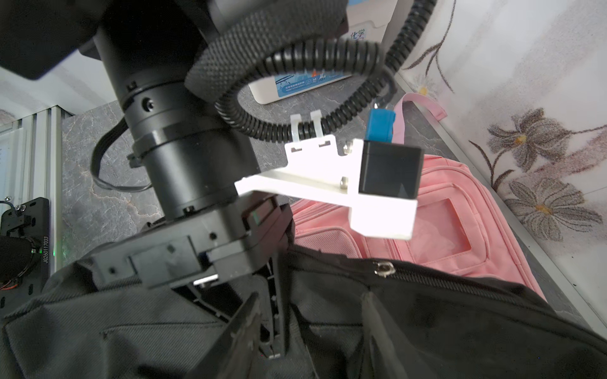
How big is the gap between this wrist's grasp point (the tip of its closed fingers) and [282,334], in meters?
0.04

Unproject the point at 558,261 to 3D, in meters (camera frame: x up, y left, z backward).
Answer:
(-0.113, -0.393, -0.334)

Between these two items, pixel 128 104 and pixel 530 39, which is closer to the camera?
pixel 128 104

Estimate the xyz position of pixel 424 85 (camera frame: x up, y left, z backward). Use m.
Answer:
(0.198, -0.249, -0.457)

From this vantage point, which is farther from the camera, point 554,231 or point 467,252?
point 554,231

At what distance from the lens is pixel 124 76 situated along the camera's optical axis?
94 millimetres

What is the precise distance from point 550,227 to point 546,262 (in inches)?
2.16

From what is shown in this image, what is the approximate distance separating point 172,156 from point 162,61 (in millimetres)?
39

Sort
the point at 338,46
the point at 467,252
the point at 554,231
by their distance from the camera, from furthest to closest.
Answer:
the point at 554,231 → the point at 467,252 → the point at 338,46

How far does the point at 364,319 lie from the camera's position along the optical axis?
8.4cm

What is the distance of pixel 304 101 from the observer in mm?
463

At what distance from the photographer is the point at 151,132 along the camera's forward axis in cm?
9.4

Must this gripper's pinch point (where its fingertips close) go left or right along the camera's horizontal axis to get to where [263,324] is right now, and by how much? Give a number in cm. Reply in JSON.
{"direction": "left", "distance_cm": 2.6}

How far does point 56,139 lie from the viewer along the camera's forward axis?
46.4cm

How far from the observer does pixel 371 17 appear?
14.49 inches

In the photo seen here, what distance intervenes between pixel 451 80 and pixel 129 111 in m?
0.49

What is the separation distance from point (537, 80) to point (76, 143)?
0.84m

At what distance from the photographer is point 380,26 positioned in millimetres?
393

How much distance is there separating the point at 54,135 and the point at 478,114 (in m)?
0.86

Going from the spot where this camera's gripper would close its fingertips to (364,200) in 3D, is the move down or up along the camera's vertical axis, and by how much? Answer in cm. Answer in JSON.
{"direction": "up", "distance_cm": 4.4}

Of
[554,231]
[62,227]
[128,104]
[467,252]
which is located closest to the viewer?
[128,104]

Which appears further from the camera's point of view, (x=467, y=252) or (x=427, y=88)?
(x=427, y=88)

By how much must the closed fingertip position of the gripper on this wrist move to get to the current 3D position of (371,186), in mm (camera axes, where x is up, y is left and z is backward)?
(50, -30, -7)

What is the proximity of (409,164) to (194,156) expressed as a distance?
9.9 cm

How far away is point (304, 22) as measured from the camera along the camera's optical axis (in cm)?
6.8

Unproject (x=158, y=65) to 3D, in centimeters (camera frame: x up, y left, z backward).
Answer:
(4.8, 6.5, -9.3)

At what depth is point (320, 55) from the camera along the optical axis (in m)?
0.07
